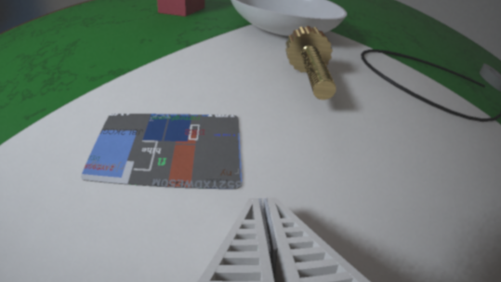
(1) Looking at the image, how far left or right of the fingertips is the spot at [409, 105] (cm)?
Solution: 14.1 cm to the right.
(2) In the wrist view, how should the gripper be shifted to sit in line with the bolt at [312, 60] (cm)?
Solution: 4.4 cm to the right, then 6.6 cm up.
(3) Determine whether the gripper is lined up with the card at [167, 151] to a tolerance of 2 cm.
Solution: No.
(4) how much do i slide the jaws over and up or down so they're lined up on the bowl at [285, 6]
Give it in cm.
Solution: 5.9 cm to the right, then 15.1 cm up.
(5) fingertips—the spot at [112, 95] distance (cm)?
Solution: 13.7 cm.
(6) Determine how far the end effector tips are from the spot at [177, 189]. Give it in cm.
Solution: 4.3 cm.
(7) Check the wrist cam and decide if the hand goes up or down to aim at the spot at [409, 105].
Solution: Up.
